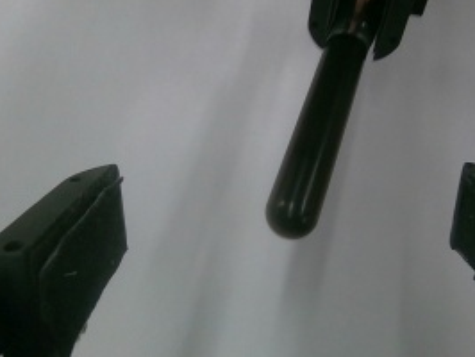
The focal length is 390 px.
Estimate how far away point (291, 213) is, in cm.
11.7
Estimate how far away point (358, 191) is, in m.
0.198
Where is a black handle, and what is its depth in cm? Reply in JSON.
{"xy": [299, 190], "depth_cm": 12.0}
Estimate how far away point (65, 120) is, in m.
0.202
